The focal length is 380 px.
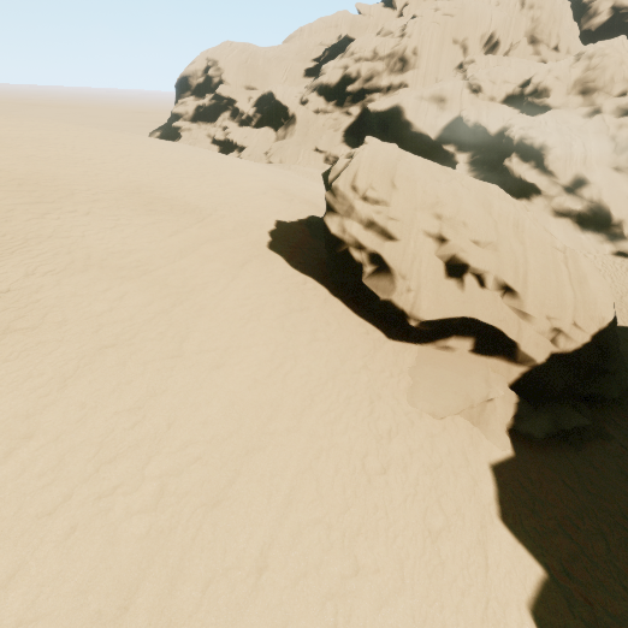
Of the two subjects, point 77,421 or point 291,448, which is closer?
point 77,421

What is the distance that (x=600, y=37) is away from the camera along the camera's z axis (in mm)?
56653

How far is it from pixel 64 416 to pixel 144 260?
4830 millimetres

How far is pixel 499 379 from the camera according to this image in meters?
9.66

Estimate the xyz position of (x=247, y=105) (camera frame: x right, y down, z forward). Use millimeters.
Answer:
(-9619, -30222, 54356)

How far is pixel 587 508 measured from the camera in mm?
7663

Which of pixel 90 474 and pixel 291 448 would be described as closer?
pixel 90 474

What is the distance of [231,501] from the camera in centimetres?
561

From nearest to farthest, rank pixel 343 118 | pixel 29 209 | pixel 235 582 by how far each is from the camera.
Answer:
pixel 235 582
pixel 29 209
pixel 343 118

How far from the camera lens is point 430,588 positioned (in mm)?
5530

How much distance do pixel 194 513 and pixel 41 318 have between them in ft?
15.2

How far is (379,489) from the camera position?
657 cm

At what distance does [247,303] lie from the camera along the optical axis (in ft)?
32.0

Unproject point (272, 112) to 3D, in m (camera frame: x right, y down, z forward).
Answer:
(-5.68, -27.75, 51.65)

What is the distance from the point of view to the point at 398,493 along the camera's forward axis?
6588mm

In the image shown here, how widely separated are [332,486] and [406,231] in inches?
271

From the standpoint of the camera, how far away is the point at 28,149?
14.5 meters

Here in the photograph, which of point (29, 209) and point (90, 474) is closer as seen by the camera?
point (90, 474)

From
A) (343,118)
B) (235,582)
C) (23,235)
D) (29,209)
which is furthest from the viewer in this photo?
(343,118)

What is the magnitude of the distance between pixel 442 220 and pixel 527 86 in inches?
1305

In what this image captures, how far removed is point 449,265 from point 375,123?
37.4m

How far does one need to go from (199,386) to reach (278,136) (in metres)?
49.3

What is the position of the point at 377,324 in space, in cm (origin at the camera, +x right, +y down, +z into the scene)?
(183, 27, 1108)
